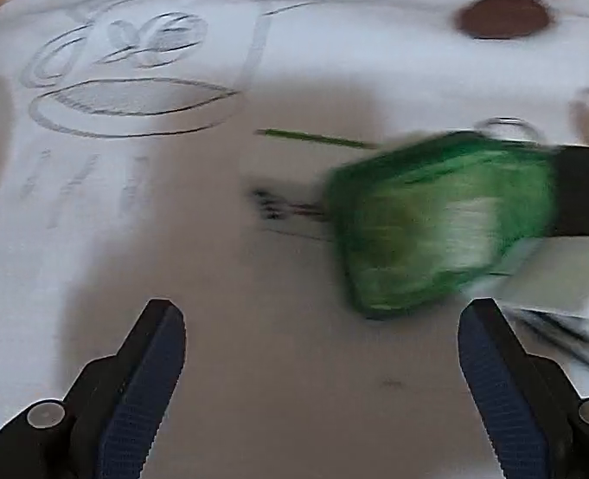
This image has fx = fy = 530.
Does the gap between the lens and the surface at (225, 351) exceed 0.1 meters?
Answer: yes
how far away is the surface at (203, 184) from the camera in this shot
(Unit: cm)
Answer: 19.1 centimeters
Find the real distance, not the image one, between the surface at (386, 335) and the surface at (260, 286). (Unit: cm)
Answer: 4.1 centimeters
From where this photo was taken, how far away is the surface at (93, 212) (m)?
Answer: 0.192 meters
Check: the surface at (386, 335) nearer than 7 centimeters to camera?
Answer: no
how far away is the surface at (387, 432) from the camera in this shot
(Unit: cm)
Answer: 13.2 centimeters
